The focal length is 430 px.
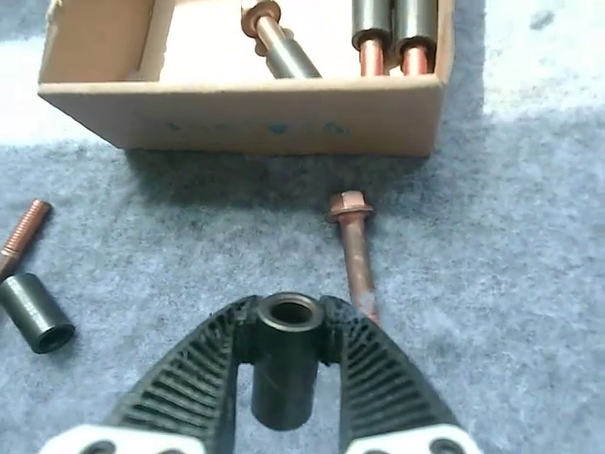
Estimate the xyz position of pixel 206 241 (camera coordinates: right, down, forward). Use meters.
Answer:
(-0.049, 0.006, 0.193)

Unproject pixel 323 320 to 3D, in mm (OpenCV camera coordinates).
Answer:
(3, 25, 115)

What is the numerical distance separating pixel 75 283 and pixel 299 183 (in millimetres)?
116

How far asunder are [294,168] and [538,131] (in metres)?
0.10

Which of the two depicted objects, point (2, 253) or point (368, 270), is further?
point (2, 253)

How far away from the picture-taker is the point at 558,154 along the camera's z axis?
170mm

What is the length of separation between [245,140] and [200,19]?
0.283ft

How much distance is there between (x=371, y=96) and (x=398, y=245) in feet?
0.20

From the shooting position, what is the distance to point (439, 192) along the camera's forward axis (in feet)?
0.58

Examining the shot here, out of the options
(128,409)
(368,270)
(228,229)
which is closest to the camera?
(128,409)

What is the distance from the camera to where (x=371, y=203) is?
18.1 cm

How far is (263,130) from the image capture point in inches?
6.83

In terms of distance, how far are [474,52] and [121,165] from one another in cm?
17.5

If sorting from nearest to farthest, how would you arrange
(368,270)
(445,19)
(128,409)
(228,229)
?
(128,409), (445,19), (368,270), (228,229)

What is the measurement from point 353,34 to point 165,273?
0.13 metres

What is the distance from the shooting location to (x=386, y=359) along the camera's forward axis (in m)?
0.10

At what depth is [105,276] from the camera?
200 mm

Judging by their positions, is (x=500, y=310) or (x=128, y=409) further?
(x=500, y=310)

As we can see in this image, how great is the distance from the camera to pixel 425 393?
0.288ft

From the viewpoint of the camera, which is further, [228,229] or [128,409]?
[228,229]

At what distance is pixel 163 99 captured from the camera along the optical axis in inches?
6.26

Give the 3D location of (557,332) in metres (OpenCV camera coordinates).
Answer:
(0.088, 0.038, 0.154)

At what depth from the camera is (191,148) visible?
203 millimetres
